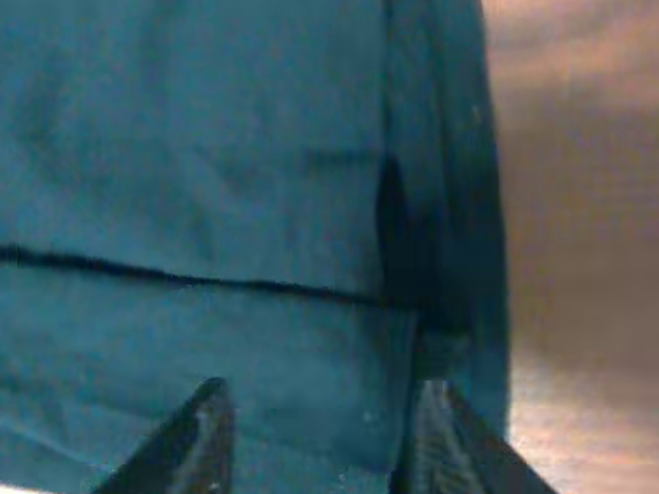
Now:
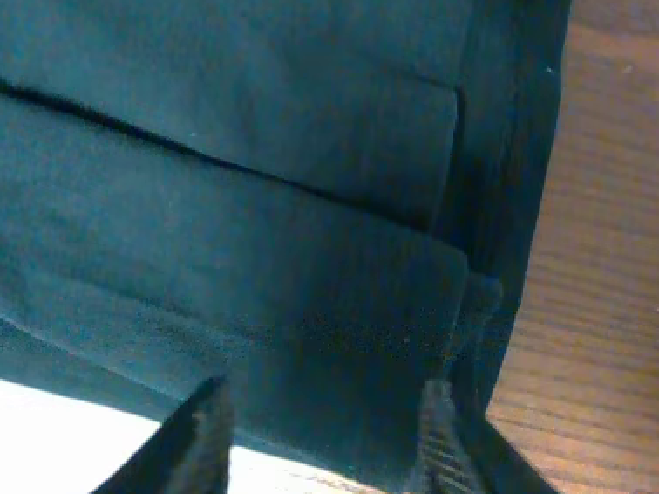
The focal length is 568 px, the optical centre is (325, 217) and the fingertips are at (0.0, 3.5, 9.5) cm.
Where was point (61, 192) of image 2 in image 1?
[77, 333]
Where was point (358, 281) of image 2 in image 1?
[315, 368]
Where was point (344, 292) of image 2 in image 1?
[304, 380]
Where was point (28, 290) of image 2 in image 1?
[66, 421]
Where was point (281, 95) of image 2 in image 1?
[229, 211]
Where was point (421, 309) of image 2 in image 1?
[377, 383]
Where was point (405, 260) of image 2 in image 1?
[353, 335]
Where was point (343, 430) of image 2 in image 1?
out of view
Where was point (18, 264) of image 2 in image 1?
[56, 400]
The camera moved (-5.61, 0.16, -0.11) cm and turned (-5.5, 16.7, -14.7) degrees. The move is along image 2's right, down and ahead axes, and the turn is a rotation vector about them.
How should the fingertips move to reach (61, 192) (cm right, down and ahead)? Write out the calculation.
In image 1: (77, 333)
Lens distortion: small
With the camera's turn undone = (77, 333) rotated by (5.5, -16.7, 14.7) degrees = (-171, 192)
Parallax in x = -171 - 61 = -232 px
Pixels from centre = -171 - 325 = -496 px
Depth = (focal length * move right - pixels from centre * move ahead) / parallax = (568 * (-5.61) - (-496) * (-0.11)) / (-232) = (-3186.48 - 54.56) / (-232) = -3241.04 / (-232) = 14.0 cm
Right of the camera = (x - centre x) * depth / focal length = (61 - 325) * 14.0 / 568 = -6.5 cm
Down from the camera = (y - centre y) * depth / focal length = (192 - 217) * 14.0 / 568 = -0.6 cm
Offset = (right, down, depth) - fingertips = (-6.5, -0.6, 14.0) - (0.0, 3.5, 9.5) = (-6.5, -4.1, 4.5) cm
Between the fingers? no
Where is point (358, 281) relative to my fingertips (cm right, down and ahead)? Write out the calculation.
In image 1: (315, 368)
Lens distortion: small
With the camera's turn undone = (315, 368) rotated by (5.5, -16.7, 14.7) degrees = (114, 289)
Parallax in x = 114 - 358 = -244 px
Pixels from centre = 114 - 325 = -211 px
Depth = (focal length * move right - pixels from centre * move ahead) / parallax = (568 * (-5.61) - (-211) * (-0.11)) / (-244) = (-3186.48 - 23.21) / (-244) = -3209.69 / (-244) = 13.2 cm
Right of the camera = (x - centre x) * depth / focal length = (358 - 325) * 13.2 / 568 = 0.8 cm
Down from the camera = (y - centre y) * depth / focal length = (281 - 217) * 13.2 / 568 = 1.5 cm
Offset = (right, down, depth) - fingertips = (0.8, 1.5, 13.2) - (0.0, 3.5, 9.5) = (0.8, -2.0, 3.7) cm
Between the fingers? no
